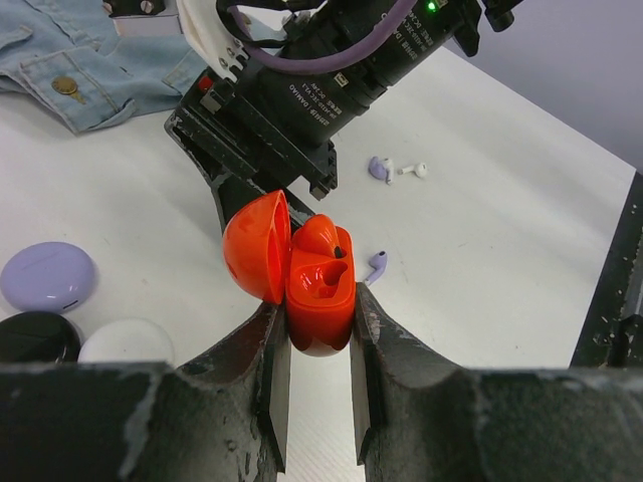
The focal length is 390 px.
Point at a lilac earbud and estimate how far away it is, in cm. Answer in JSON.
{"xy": [378, 261], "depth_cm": 32.5}
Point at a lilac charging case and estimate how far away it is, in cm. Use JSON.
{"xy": [50, 276], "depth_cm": 23.5}
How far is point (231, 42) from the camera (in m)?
0.205
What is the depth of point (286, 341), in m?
0.113
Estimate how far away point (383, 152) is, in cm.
43.4
